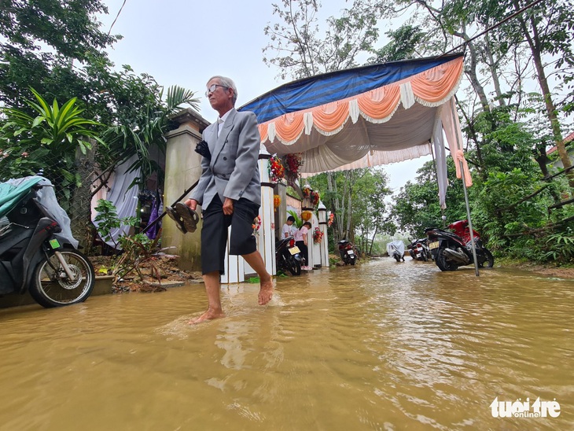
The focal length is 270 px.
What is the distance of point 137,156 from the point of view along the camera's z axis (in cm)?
620

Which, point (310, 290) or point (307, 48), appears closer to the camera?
point (310, 290)

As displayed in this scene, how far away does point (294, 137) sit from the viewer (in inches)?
206

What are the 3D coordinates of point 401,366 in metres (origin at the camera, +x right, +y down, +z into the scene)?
(0.40, 0.53, 0.93)

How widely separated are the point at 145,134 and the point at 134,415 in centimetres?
578

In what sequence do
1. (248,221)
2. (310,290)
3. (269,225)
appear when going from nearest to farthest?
(248,221), (310,290), (269,225)

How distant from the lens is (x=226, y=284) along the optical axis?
4.16 meters

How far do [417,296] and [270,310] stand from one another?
140 centimetres

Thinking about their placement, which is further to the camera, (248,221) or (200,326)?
(248,221)

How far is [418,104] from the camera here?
4.91 metres

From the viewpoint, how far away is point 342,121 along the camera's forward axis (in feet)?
15.9

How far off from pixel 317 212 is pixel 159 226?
4.53m

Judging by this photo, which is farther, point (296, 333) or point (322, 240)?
point (322, 240)

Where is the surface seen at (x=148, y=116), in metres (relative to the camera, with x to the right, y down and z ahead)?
(-2.97, -2.13, 5.70)

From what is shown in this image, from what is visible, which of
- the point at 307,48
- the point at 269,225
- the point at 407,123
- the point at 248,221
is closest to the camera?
the point at 248,221

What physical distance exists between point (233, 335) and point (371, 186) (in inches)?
771

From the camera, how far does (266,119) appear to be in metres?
5.61

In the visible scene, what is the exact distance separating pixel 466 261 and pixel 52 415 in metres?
6.15

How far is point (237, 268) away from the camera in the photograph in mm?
4301

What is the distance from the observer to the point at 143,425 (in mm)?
627

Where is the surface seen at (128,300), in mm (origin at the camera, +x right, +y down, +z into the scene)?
(-1587, 847, 2662)

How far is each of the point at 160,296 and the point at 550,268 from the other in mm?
6251

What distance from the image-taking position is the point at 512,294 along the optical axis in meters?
2.35
